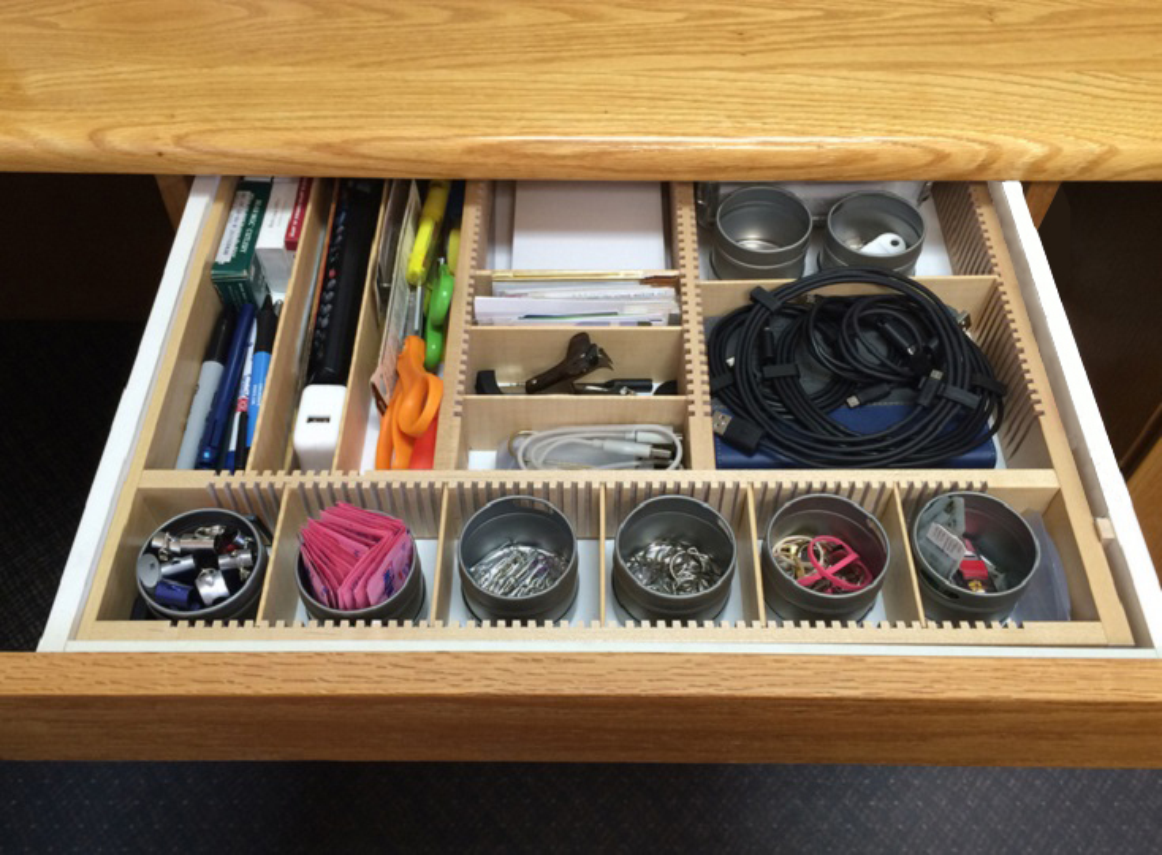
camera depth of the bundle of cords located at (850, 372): 87.1 centimeters
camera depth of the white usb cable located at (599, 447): 85.3 centimeters
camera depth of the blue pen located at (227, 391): 85.8 centimeters
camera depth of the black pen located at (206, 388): 86.3 centimeters
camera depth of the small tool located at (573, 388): 88.9 centimeters
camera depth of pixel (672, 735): 73.6 centimeters
